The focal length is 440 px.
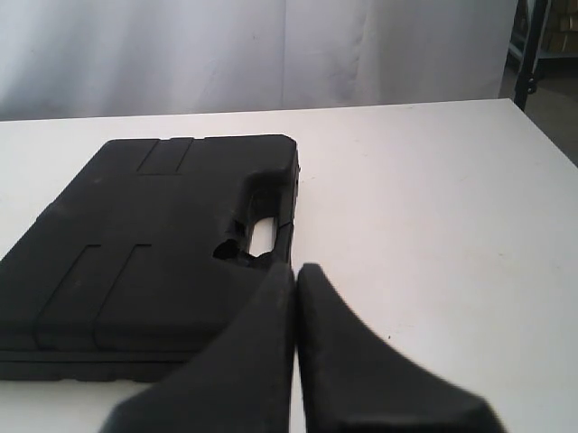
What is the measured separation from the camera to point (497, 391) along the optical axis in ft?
0.947

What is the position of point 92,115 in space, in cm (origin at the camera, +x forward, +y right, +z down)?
(87.6, -38.2, -16.2)

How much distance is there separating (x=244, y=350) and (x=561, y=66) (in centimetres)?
318.0

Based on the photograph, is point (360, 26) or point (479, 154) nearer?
point (479, 154)

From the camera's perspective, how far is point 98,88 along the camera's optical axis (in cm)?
84.7

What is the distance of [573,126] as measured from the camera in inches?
79.58

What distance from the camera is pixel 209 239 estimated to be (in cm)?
34.0

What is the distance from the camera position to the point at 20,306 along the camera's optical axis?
0.296 metres

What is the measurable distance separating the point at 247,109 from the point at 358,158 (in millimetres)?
355

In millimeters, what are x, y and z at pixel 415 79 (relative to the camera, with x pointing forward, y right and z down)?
(811, 231, -216)

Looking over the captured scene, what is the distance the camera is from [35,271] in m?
0.322

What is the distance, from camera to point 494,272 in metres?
0.376

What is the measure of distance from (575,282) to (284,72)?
1.901ft

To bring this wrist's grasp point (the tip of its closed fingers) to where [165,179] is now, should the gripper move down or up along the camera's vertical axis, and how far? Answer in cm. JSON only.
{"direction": "up", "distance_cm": 5.1}

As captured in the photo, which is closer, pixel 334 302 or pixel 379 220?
pixel 334 302

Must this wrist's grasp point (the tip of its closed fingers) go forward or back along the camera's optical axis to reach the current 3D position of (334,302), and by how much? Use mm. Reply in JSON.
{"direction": "back", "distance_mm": 27}

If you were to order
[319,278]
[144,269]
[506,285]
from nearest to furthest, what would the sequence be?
[319,278] → [144,269] → [506,285]

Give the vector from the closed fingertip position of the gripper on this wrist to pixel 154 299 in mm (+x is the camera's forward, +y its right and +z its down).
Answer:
(170, -88, 32)

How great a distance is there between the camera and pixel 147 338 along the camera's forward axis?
271mm

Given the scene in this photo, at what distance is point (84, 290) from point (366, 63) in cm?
63.9

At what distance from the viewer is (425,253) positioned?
39.9 centimetres

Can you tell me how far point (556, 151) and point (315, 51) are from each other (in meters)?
0.416

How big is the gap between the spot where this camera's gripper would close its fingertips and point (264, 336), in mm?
43

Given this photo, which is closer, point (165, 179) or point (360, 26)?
point (165, 179)

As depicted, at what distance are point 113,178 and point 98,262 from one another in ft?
0.414

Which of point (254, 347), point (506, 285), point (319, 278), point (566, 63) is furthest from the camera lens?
point (566, 63)

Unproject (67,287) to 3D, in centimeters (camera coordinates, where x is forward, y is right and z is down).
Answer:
(30.6, -15.0, 6.0)
